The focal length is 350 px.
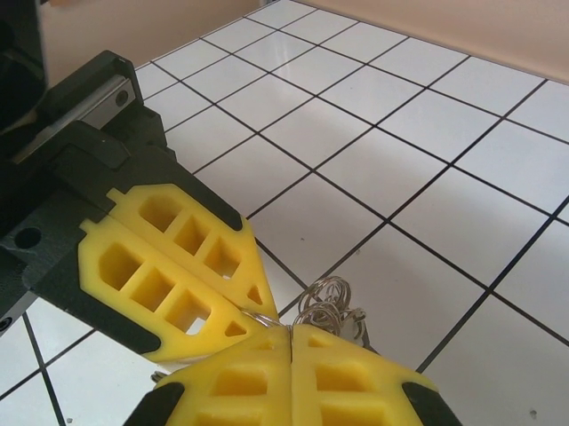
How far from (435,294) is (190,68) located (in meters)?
0.495

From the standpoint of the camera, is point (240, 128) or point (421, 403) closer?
point (421, 403)

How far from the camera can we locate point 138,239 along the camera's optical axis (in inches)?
4.02

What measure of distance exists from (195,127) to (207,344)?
402mm

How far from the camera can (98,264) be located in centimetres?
9.5

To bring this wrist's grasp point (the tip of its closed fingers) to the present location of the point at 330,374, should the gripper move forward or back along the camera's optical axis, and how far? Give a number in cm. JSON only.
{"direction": "back", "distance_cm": 2.2}

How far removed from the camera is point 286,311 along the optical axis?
0.283 meters

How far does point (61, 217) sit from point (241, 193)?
0.276m

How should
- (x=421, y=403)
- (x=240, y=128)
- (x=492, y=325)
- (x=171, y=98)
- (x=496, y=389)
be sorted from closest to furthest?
(x=421, y=403), (x=496, y=389), (x=492, y=325), (x=240, y=128), (x=171, y=98)

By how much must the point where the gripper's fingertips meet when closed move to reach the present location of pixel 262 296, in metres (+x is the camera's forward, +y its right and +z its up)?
(0.020, -0.009, 0.009)

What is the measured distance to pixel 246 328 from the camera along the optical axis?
4.18 inches

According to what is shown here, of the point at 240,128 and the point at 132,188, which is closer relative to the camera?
the point at 132,188

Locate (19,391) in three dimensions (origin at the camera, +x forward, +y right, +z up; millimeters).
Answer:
(271, -206, -136)

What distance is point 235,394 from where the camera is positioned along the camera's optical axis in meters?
0.073

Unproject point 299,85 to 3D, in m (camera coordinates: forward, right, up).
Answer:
(0.488, 0.021, 0.183)

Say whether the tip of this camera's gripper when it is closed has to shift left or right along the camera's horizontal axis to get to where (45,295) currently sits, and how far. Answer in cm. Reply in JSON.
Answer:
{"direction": "left", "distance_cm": 6.3}

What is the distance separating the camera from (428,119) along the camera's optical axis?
1.333ft

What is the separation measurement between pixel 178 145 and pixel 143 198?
0.357 meters

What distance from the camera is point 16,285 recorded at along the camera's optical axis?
0.358ft

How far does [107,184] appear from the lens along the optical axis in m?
0.104

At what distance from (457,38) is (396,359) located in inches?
18.90

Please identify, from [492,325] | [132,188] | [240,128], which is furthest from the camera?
[240,128]

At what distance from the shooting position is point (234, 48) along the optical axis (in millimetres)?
587

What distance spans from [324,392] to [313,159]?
34.3 cm

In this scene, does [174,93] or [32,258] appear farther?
[174,93]

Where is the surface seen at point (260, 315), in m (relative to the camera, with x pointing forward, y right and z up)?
(0.110, -0.008, -0.031)

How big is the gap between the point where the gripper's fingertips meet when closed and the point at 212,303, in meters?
0.028
